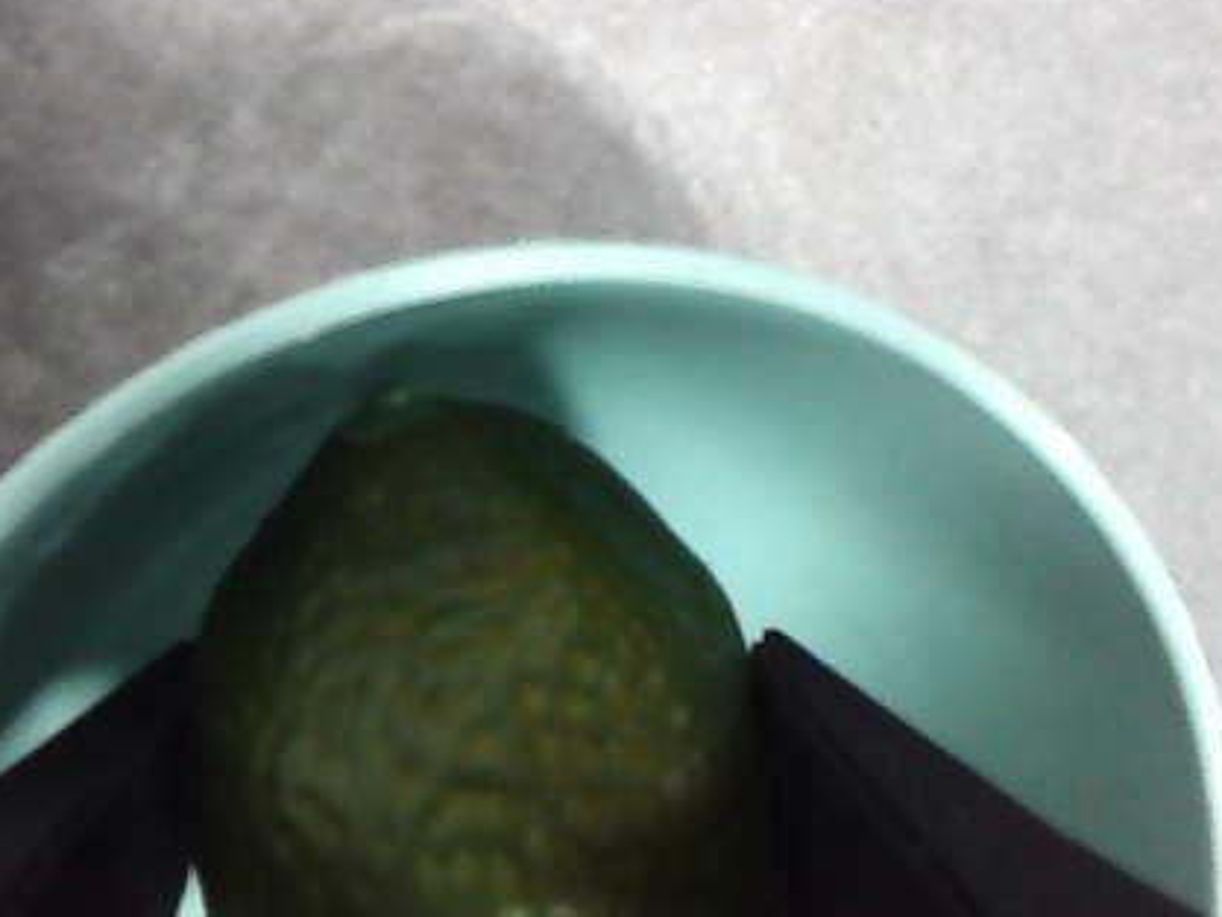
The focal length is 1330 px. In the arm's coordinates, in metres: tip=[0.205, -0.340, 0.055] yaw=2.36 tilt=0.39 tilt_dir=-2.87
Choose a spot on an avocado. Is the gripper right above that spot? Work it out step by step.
Avocado: at (479, 748)
Going straight down, the gripper lands at: (492, 675)
Gap right in the picture ~ -0.007 m
Gap up in the picture ~ 0.004 m
Picture right, in the arm's axes = (cos(yaw), sin(yaw)) = (cos(2.36), sin(2.36)) = (-0.710, 0.704)
Picture up, in the arm's axes = (-sin(yaw), cos(yaw)) = (-0.704, -0.710)
Move = gap right * picture right + gap up * picture up = -0.007 * (-0.710, 0.704) + 0.004 * (-0.704, -0.710) = (0.002, -0.008) m
Goal = tip + move = (0.205, -0.340) + (0.002, -0.008) = (0.207, -0.348) m
Length of the move = sqrt(0.002**2 + (-0.008)**2) = 0.008 m
Lined up (within 0.02 m)? 0.008 < 0.02, so yes
